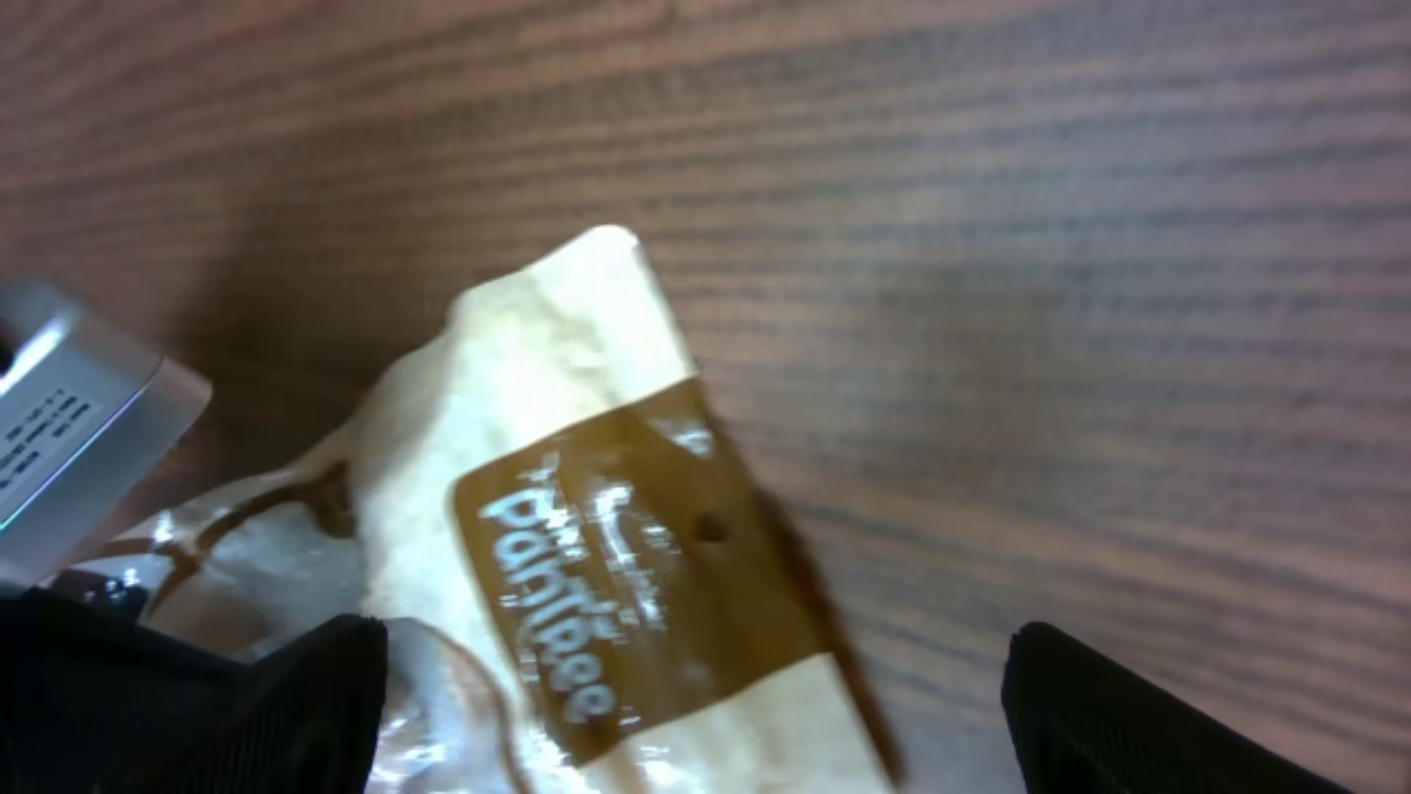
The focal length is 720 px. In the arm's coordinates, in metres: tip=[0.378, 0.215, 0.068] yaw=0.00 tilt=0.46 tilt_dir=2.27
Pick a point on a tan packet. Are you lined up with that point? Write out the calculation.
Tan packet: at (521, 514)
Where the gripper would land: (799, 521)
Error right in the image ≈ -0.067 m
Error up in the image ≈ -0.002 m
Image right, in the arm's axes = (cos(yaw), sin(yaw)) = (cos(0.00), sin(0.00)) = (1.000, 0.000)
Image up, in the arm's axes = (-sin(yaw), cos(yaw)) = (0.000, 1.000)
Move = error right × image right + error up × image up = -0.067 × (1.000, 0.000) + (-0.002) × (0.000, 1.000) = (-0.067, -0.002) m
Target = tip + move = (0.378, 0.215) + (-0.067, -0.002) = (0.311, 0.213) m
Distance to move = √((-0.067)² + (-0.002)²) = 0.067 m
Lined up (within 0.02 m)? 0.067 ≥ 0.02, so no
